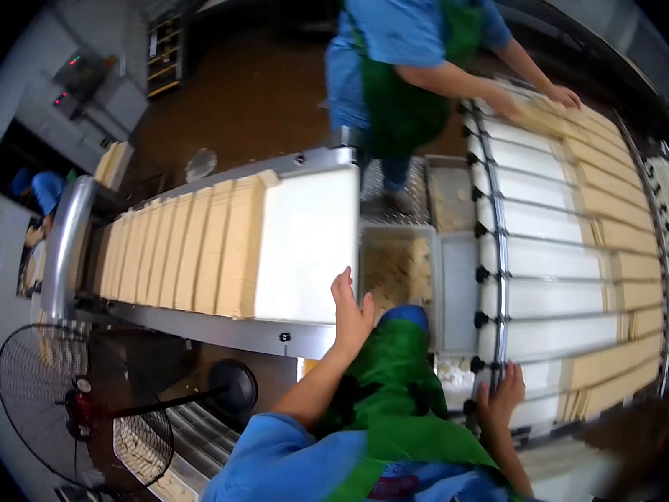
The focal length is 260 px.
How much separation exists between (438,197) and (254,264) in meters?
1.256

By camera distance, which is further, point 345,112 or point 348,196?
point 345,112

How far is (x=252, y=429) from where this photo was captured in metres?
0.258

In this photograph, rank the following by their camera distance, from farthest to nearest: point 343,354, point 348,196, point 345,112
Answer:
point 345,112, point 348,196, point 343,354

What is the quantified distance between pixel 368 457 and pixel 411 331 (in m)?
0.448

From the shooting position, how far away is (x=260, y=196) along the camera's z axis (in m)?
0.682

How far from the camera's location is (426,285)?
4.317ft

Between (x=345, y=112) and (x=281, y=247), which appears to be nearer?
(x=281, y=247)

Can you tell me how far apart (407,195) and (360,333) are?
123.4 centimetres

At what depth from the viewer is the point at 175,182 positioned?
2.050 metres

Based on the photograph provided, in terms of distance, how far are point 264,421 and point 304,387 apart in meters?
0.106

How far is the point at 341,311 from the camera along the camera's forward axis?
1.499 feet

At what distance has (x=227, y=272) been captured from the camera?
0.620 metres

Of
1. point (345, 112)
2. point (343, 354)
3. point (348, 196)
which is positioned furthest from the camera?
point (345, 112)

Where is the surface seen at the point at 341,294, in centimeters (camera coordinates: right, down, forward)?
(1.2, 7.9, 46.4)

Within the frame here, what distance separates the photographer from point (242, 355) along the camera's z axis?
4.565 feet

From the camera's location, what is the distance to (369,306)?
0.464m

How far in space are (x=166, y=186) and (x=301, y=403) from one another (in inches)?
96.50

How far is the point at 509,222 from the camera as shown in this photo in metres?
0.476

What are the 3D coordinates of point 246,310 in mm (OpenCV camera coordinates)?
(-217, 145, 595)

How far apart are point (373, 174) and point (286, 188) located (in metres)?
1.022

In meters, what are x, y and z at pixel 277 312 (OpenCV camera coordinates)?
(-0.138, 0.149, 0.600)
